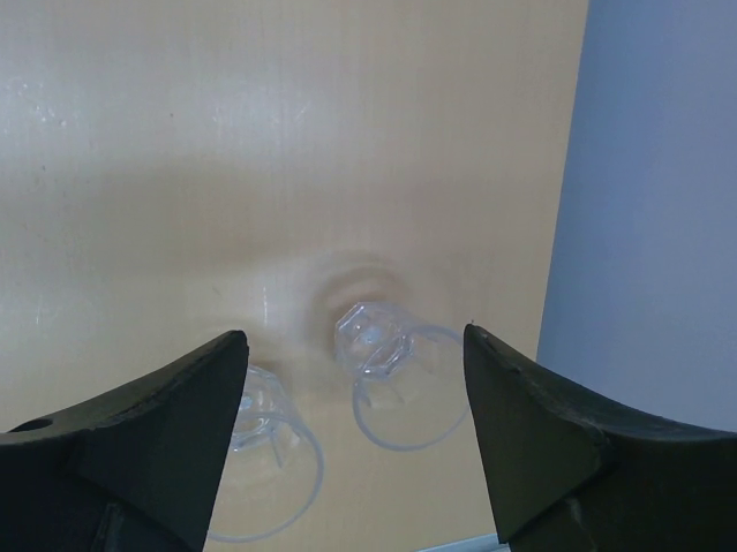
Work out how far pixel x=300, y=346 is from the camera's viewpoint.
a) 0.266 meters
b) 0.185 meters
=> a)
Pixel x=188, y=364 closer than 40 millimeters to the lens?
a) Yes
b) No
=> b)
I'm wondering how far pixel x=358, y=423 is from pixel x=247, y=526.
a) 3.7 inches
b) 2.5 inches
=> a)
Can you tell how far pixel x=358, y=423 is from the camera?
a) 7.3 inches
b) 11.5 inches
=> b)
